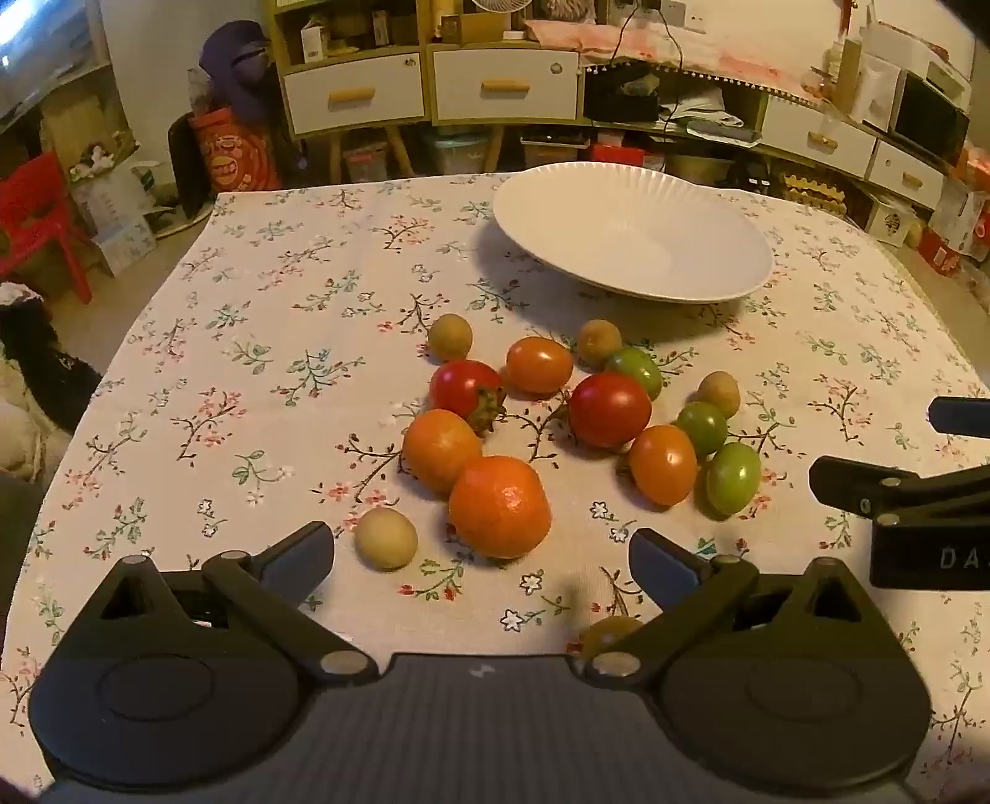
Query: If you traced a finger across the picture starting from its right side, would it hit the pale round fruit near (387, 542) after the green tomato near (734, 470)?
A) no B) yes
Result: B)
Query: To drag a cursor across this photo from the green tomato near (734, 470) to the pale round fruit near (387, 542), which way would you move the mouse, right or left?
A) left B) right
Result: A)
